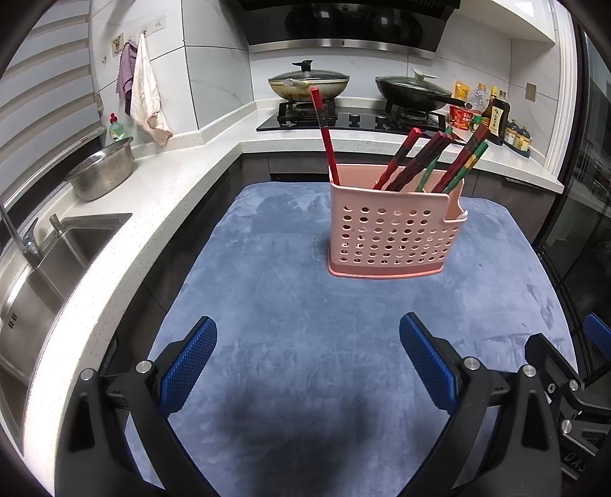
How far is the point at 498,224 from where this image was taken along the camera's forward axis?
15.96 inches

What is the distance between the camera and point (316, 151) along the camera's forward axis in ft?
2.157

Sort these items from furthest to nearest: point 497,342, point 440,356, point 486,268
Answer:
point 486,268, point 497,342, point 440,356

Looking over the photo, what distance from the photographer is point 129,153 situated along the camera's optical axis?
536 millimetres

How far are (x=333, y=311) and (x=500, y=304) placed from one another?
274mm

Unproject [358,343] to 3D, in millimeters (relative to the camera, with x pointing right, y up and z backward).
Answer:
(63, -115, -263)

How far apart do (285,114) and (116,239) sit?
2.456 ft

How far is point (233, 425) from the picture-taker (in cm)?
19.3

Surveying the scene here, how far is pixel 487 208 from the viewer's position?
1.469ft

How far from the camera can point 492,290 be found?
29.1 cm

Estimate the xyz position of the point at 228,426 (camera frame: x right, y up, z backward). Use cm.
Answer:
(-8.5, -19.5, -19.2)

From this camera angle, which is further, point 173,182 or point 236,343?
point 173,182

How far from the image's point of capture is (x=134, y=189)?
48.7cm

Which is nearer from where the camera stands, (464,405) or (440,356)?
(464,405)

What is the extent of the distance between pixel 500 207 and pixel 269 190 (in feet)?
1.957

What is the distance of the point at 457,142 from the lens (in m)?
0.640

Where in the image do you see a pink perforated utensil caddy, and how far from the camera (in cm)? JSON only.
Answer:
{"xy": [393, 237], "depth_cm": 27.9}

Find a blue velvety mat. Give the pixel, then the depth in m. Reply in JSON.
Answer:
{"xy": [305, 344], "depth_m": 0.267}

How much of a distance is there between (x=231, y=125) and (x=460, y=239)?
887 mm
